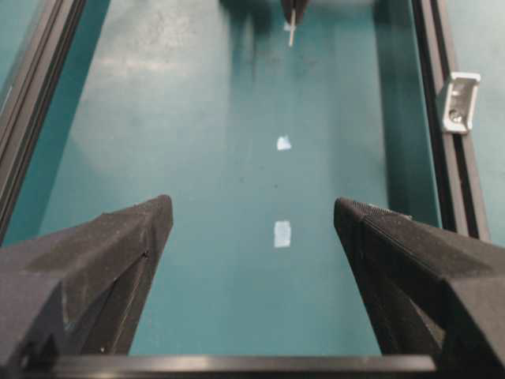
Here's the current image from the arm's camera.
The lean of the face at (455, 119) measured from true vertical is 85 deg.
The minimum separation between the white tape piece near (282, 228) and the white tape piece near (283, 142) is 5.6 cm.
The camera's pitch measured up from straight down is 29 deg.
